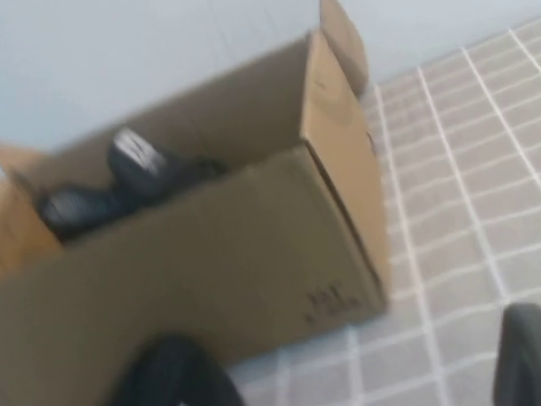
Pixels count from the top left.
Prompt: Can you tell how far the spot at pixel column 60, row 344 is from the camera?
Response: 0.465 m

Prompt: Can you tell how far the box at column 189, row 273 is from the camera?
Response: 0.425 m

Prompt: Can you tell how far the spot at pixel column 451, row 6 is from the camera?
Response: 0.717 m

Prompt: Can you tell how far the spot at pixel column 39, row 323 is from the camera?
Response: 0.456 m

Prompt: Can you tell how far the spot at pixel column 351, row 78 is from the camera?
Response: 0.634 m

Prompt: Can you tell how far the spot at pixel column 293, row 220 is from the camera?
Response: 0.400 m

